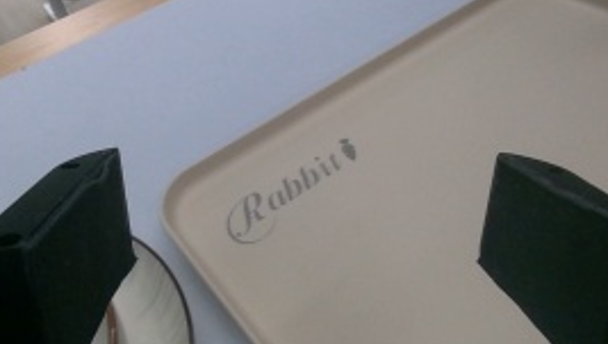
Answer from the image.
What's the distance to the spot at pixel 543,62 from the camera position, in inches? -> Approximately 14.5 in.
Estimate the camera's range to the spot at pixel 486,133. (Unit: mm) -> Approximately 325 mm.
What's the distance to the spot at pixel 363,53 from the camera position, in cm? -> Approximately 39.6 cm.
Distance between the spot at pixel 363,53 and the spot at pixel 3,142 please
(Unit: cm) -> Approximately 28.3 cm.
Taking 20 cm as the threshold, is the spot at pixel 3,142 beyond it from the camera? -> Yes.
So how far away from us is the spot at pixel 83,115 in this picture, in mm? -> Approximately 371 mm.
